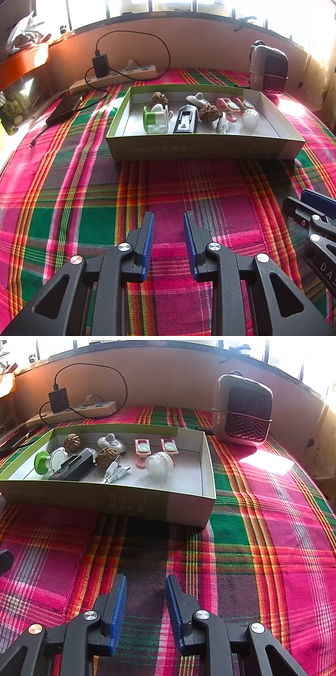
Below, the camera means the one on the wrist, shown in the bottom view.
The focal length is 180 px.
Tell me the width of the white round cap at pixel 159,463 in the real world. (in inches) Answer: Looks like 1.2 in.
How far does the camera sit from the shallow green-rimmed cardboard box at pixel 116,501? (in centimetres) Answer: The shallow green-rimmed cardboard box at pixel 116,501 sits about 15.3 cm away.
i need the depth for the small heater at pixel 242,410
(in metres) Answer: I'd say 0.220 m.
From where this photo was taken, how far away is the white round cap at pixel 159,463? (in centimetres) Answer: The camera is 18.7 cm from the white round cap at pixel 159,463.
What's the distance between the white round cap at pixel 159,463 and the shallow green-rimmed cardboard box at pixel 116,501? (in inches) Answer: Straight line: 2.8 in.
